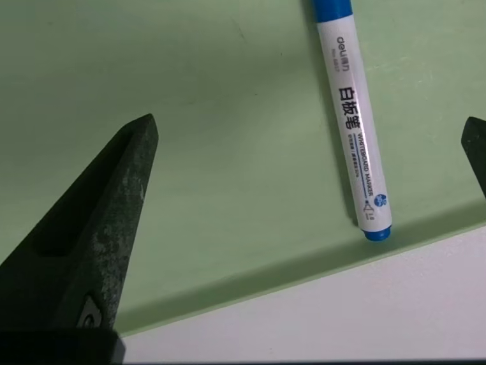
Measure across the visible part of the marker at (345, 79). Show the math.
Real size ≈ 1.5 cm
Edge pixels: (329, 82), (365, 76)
Size in pixels = √((365 - 329)² + (82 - 76)²) = 36 px
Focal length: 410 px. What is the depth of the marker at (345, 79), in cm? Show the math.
Distance = focal length × real size / size in pixels = 410 × 1.5 / 36 = 17.1 cm
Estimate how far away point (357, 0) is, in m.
0.180
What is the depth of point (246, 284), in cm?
21.4
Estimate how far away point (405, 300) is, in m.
0.231
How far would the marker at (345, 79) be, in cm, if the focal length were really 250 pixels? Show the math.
Distance = focal length × real size / size in pixels = 250 × 1.5 / 36 = 10.4 cm
